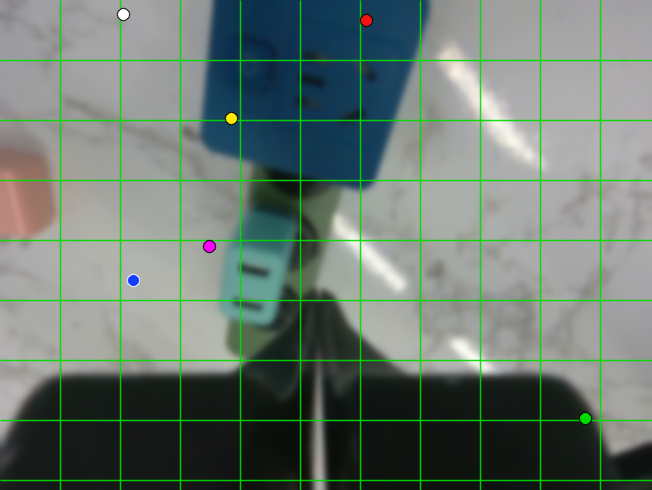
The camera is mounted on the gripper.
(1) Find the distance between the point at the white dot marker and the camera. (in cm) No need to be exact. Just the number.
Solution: 19
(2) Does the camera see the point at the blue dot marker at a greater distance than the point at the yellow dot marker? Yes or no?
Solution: Yes
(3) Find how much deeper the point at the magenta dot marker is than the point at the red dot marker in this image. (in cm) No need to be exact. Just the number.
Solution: 15
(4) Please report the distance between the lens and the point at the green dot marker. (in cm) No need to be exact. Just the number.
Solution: 3
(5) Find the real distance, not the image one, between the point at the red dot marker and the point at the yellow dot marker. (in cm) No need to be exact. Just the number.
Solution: 5
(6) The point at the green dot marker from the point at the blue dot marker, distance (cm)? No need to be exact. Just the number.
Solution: 29
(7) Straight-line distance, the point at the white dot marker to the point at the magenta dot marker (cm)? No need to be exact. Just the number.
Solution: 13
